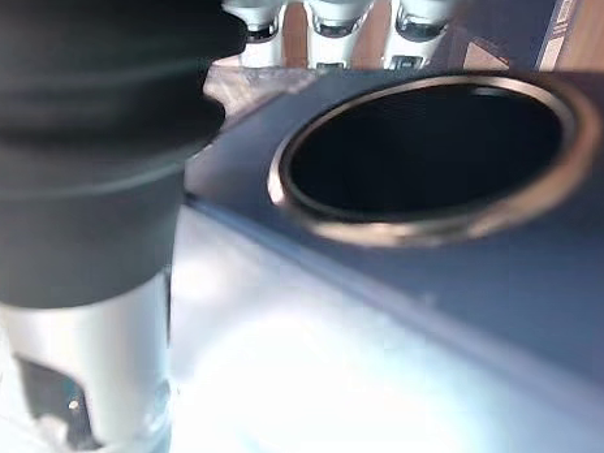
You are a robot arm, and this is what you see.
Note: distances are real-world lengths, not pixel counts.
line length the point at (397, 199) to the point at (228, 357)	5.1 centimeters.
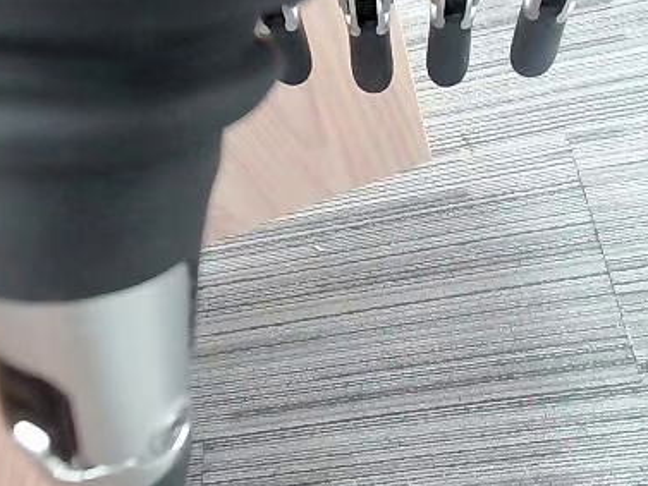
line length the point at (296, 253) to the point at (234, 311)	9.6 centimeters.
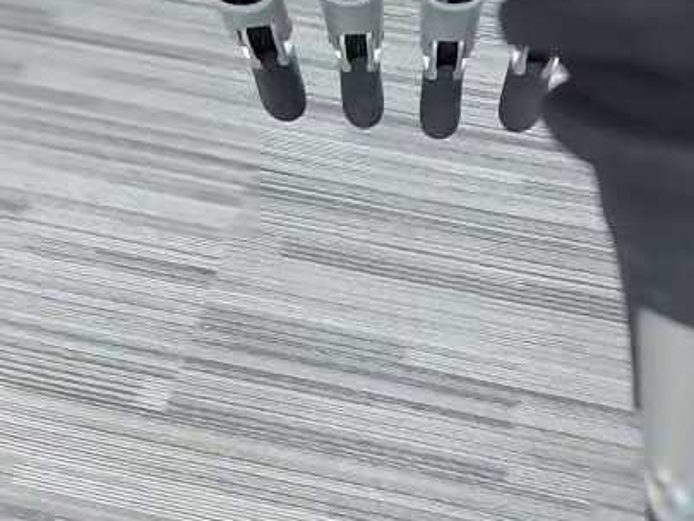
line length the point at (643, 504) to the point at (257, 511)	32.4 centimeters.
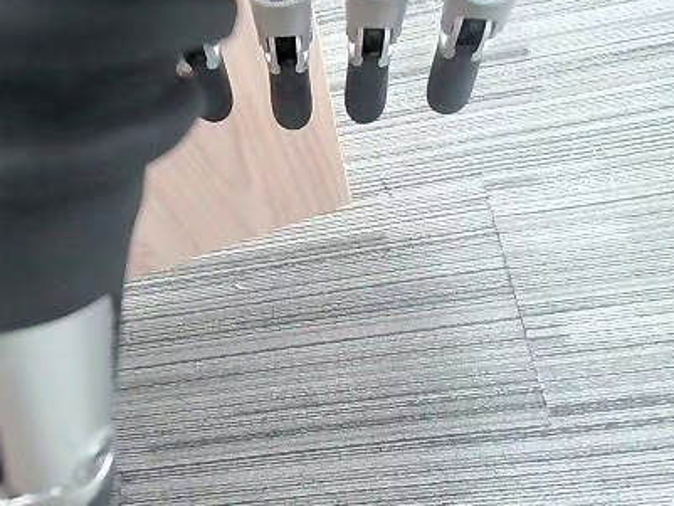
line length the point at (355, 478) to the point at (647, 98)	56.2 centimeters.
